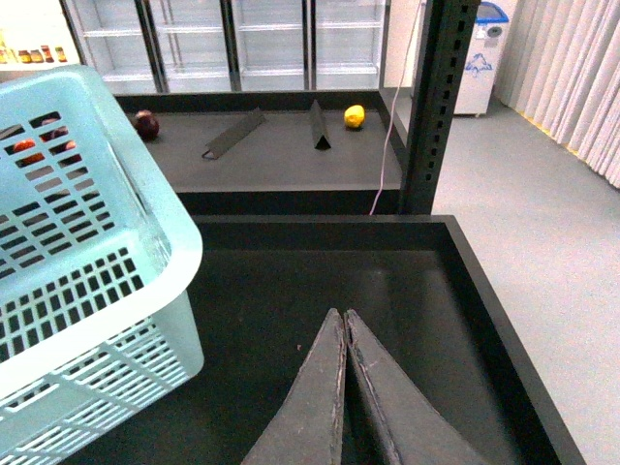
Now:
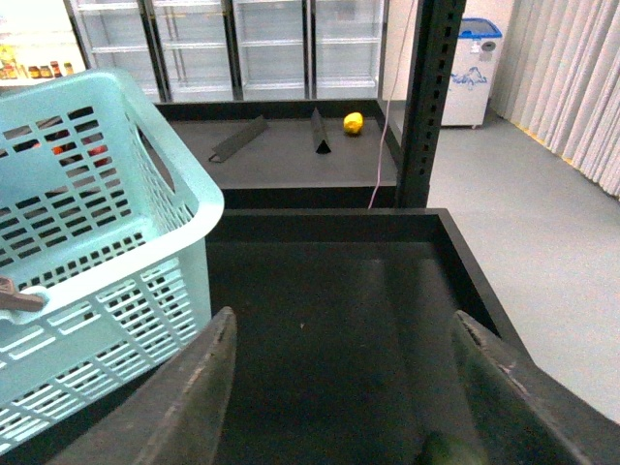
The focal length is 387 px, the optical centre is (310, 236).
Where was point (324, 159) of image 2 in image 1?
[323, 155]
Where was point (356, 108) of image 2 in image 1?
[357, 100]
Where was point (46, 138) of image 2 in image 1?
[6, 150]
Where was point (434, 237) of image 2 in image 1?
[440, 247]
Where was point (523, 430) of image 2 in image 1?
on the gripper
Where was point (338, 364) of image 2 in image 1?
hidden
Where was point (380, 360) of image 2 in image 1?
hidden
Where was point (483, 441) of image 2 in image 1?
on the gripper
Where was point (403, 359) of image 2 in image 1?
hidden
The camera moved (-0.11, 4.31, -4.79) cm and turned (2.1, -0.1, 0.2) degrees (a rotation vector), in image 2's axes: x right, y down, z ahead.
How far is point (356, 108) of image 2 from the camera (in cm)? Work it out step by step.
In image 1: (357, 100)
Lens distortion: small
With the camera's turn undone = (357, 100) rotated by (-2.1, 0.1, -0.2) degrees = (357, 116)
Disparity in y = 116 - 108 = 8 px, too small to triangulate
Depth by eye ≈ 145.9 cm
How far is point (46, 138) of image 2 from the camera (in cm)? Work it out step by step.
In image 1: (6, 150)
Lens distortion: small
With the camera's turn undone = (6, 150) rotated by (-2.1, 0.1, -0.2) degrees = (9, 166)
Disparity in x = 9 - 46 = -37 px
Pixels from centre = 9 - 310 = -301 px
Depth = (focal length * move right - pixels from centre * move ahead) / disparity = (387 * (-0.11) - (-301) * (-4.79)) / (-37) = (-42.57 - 1441.79) / (-37) = -1484.36 / (-37) = 40.1 cm
